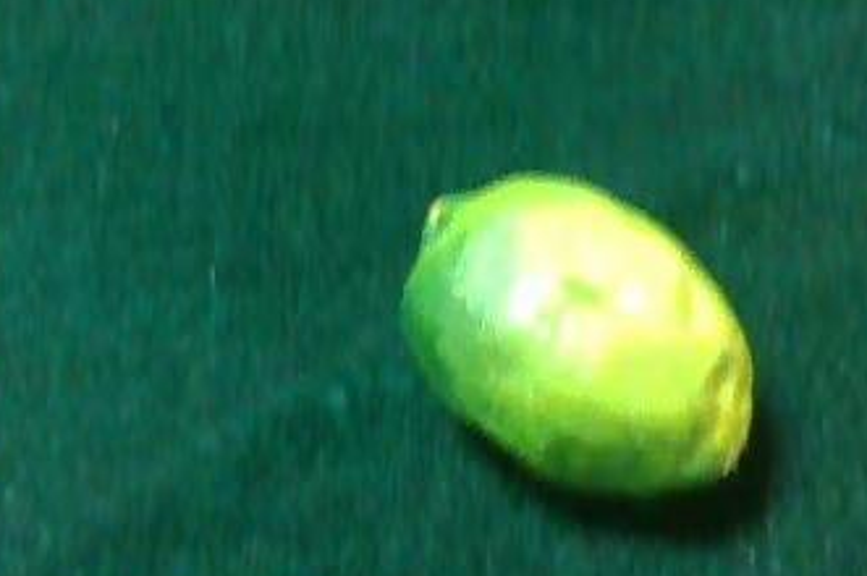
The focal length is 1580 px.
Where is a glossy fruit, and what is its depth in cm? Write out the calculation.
Pixel: (572, 331)
Edge pixels: (426, 223), (740, 454)
Size in the image = sqrt((740 - 426)**2 + (454 - 223)**2) = 390 px
Real size ~ 8.8 cm
Distance = focal length * real size / size in the image = 1580 * 8.8 / 390 = 35.7 cm
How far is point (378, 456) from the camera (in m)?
0.386
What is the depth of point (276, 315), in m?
0.406
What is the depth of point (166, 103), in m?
0.440
